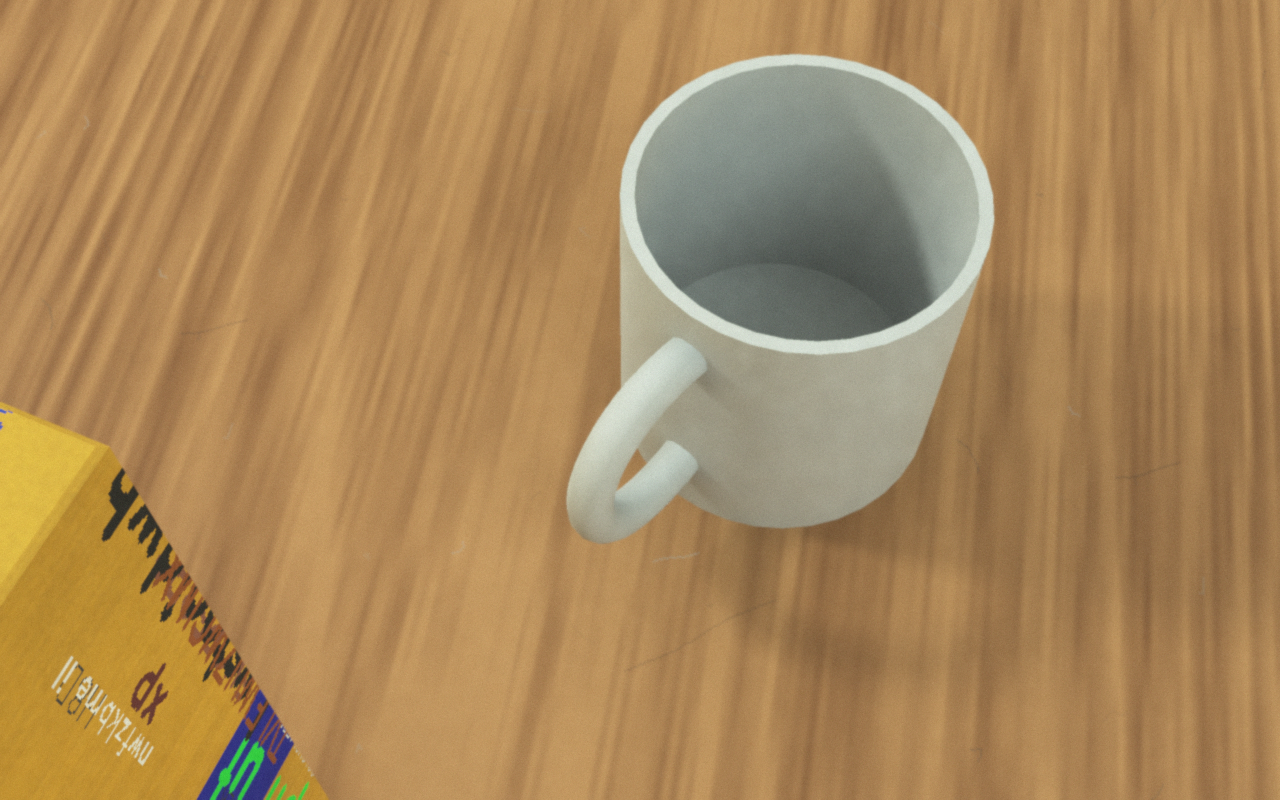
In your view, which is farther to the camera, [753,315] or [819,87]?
[753,315]

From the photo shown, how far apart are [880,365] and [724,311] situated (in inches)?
3.64

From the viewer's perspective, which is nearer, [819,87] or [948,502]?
[819,87]

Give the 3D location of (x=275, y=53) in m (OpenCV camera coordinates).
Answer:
(-0.105, -0.100, 0.443)

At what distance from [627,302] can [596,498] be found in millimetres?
48

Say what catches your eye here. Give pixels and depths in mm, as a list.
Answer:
- mug (790, 253): 398 mm

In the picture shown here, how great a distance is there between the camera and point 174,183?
41.9cm

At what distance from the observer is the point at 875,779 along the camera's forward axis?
33.9 centimetres

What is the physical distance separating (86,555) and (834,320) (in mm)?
263

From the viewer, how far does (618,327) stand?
1.303ft

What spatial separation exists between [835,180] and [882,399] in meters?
0.07

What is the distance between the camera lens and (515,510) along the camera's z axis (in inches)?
14.59

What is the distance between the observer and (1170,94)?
0.44 metres

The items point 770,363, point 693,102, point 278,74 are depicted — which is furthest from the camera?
point 278,74

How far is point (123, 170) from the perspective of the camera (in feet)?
1.38

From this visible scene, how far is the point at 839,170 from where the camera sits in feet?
1.20

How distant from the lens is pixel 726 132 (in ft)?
1.15

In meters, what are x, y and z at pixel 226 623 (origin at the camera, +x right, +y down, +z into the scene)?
(-0.096, 0.052, 0.356)
